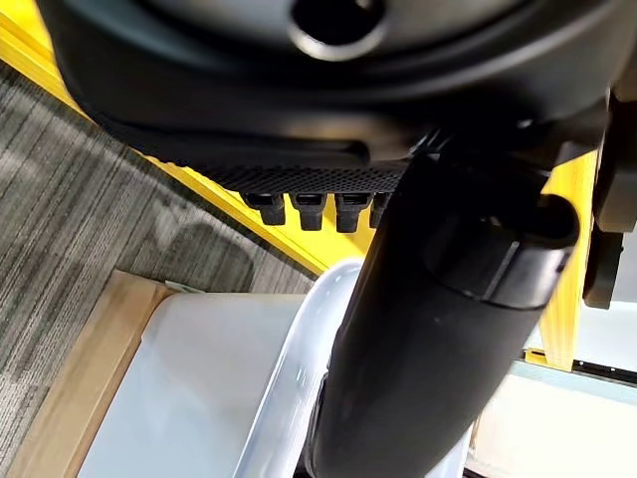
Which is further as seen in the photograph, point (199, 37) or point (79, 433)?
point (79, 433)

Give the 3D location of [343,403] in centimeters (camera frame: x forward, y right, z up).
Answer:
(6.9, 0.2, -3.5)

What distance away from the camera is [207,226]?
1.982ft

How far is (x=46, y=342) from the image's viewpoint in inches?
17.53

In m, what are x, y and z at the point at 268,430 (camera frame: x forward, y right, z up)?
(0.163, -0.035, -0.097)

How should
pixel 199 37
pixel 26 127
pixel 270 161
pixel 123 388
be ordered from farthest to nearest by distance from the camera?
pixel 26 127 > pixel 123 388 > pixel 270 161 > pixel 199 37

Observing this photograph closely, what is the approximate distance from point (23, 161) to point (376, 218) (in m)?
0.536

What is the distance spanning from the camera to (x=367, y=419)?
68 millimetres

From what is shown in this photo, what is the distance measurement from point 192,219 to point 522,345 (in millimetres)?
612

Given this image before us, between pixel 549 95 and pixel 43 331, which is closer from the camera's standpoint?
pixel 549 95

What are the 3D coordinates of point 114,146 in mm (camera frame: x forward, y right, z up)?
(487, -354, 169)

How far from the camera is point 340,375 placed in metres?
0.069

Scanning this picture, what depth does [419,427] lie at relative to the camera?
0.223ft

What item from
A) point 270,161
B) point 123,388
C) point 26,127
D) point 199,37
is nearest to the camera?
point 199,37

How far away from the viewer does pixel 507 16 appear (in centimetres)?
4.0

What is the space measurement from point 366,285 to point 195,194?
1.962 ft

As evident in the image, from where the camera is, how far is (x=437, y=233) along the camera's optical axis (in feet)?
0.176

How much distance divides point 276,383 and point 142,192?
19.41 inches

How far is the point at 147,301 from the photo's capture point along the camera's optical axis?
374mm

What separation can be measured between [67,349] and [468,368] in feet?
1.983

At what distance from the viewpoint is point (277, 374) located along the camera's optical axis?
0.553 feet
